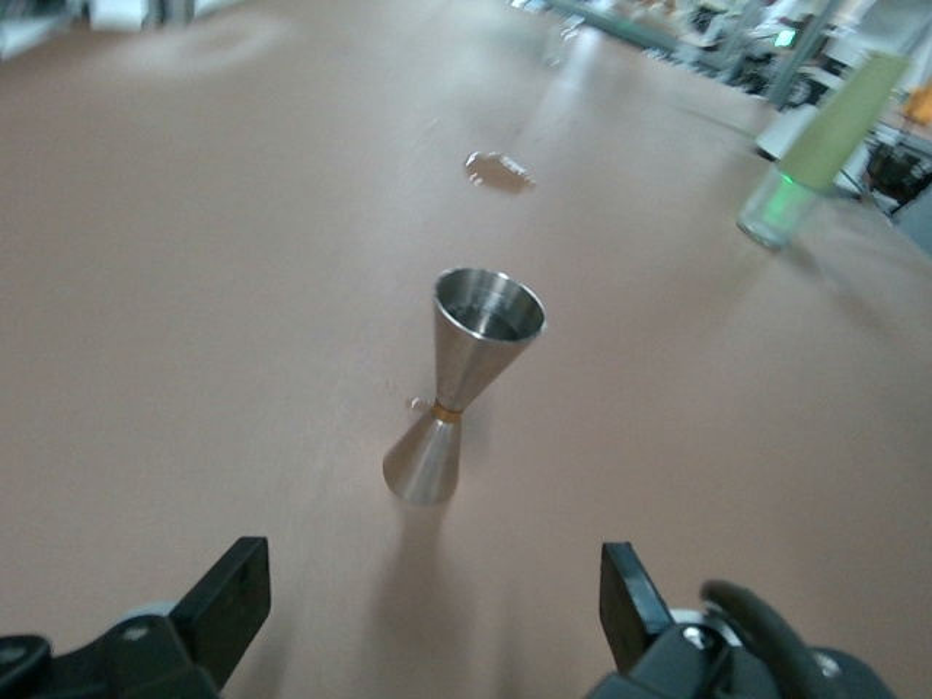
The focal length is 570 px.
[request] how far ahead along the gripper direction is the jigger at x=459, y=388
[reply] I'd say 0.048m.
[request] How far is the jigger at x=459, y=388 displaced sideways from the gripper fingers?
[reply] Approximately 0.006m to the right.
